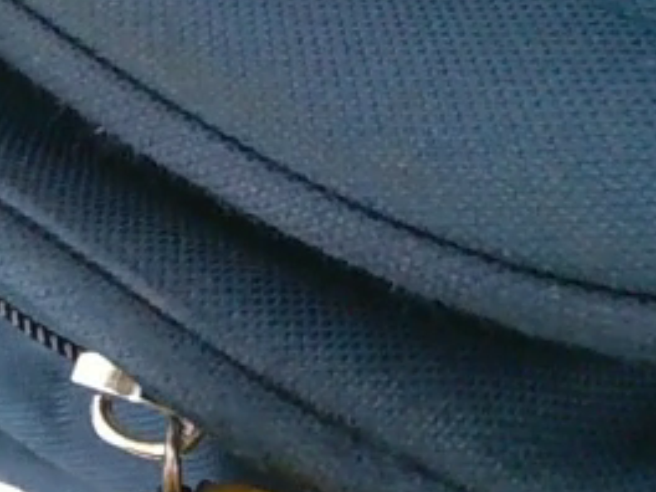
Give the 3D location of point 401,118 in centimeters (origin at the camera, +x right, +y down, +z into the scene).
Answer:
(0.5, -1.0, 7.5)

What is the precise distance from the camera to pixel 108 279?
8.1 centimetres

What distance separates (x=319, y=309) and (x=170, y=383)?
0.54 inches

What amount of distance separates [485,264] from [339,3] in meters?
0.03

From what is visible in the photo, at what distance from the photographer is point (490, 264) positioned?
0.07 metres

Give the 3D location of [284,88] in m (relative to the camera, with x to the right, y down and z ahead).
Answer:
(-0.003, -0.012, 0.076)

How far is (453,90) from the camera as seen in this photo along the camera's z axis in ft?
0.25

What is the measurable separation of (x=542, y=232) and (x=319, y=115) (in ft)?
0.06

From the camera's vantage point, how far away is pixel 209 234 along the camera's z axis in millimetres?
83

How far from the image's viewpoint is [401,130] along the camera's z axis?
74 millimetres

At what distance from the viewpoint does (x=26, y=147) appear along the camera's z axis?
3.42 inches

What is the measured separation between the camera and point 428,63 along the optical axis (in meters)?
0.08

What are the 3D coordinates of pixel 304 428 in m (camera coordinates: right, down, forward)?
(-0.002, 0.015, 0.080)

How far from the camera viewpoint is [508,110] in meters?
0.08

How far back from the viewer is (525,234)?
7.2 centimetres
